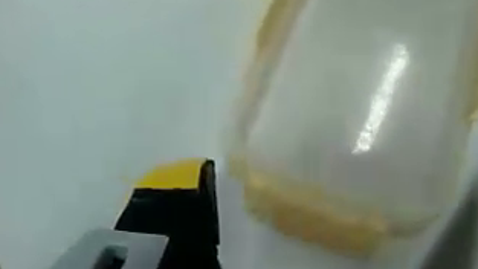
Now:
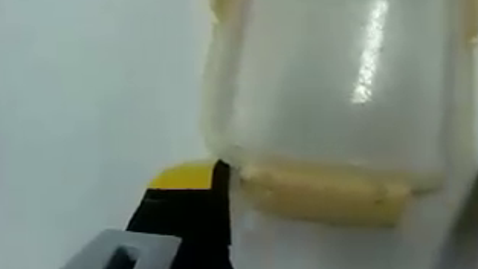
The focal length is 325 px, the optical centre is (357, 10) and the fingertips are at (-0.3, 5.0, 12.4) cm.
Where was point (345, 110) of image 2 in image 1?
[349, 149]
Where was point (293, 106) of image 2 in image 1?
[307, 135]
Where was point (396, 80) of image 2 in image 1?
[397, 132]
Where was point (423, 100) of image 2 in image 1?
[418, 152]
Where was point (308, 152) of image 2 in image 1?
[310, 177]
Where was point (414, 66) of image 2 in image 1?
[417, 122]
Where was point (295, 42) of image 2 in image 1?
[320, 81]
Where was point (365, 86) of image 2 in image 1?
[370, 133]
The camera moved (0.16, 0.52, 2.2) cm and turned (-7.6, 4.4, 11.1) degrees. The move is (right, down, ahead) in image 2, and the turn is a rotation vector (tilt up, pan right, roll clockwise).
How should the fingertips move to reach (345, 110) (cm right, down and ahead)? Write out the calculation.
Match in image 1: (349, 149)
Lens distortion: small
With the camera's turn undone = (349, 149) rotated by (7.6, -4.4, -11.1) degrees = (347, 102)
Parallax in y = 102 − 110 = -8 px, too small to triangulate
Depth by eye ≈ 13.0 cm
Right of the camera = (x − centre x) × depth / focal length = (345 − 357) × 13.0 / 325 = -0.5 cm
Down from the camera = (y − centre y) × depth / focal length = (110 − 10) × 13.0 / 325 = 4.0 cm
From the fingertips = (right, down, depth) − fingertips = (-0.5, 4.0, 13.0) − (-0.3, 5.0, 12.4) = (-0.2, -1.0, 0.6) cm
Would the fingertips close on that exact spot? maybe
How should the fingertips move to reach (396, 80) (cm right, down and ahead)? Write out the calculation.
Match in image 1: (397, 132)
Lens distortion: small
With the camera's turn undone = (397, 132) rotated by (7.6, -4.4, -11.1) degrees = (389, 77)
Parallax in x = 389 − 396 = -7 px, too small to triangulate
Depth by eye ≈ 13.4 cm
Right of the camera = (x − centre x) × depth / focal length = (396 − 357) × 13.4 / 325 = 1.6 cm
Down from the camera = (y − centre y) × depth / focal length = (80 − 10) × 13.4 / 325 = 2.9 cm
From the fingertips = (right, down, depth) − fingertips = (1.6, 2.9, 13.4) − (-0.3, 5.0, 12.4) = (1.9, -2.1, 1.0) cm
Would the fingertips close on that exact spot? no
